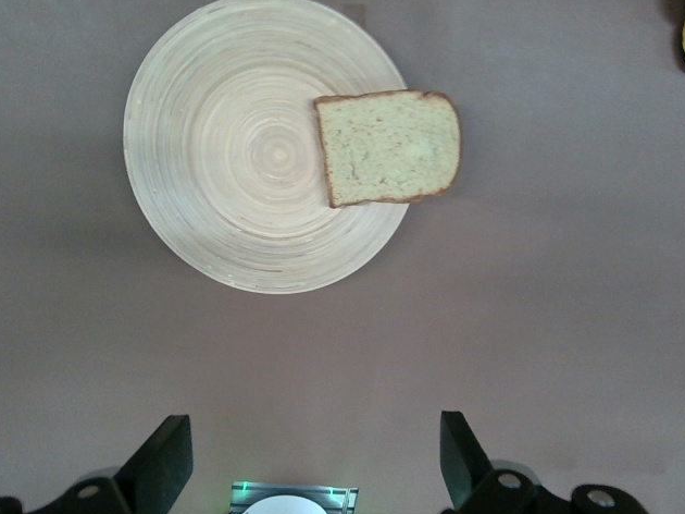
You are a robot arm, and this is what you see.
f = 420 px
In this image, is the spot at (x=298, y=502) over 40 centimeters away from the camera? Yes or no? Yes.
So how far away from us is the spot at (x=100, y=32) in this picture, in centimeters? 42.4 centimeters.
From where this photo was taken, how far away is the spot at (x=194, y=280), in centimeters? 52.2 centimeters.
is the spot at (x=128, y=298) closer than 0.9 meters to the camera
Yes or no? Yes.
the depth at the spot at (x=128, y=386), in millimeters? 566 millimeters.
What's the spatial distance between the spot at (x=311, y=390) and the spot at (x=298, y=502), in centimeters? 20.2 centimeters.
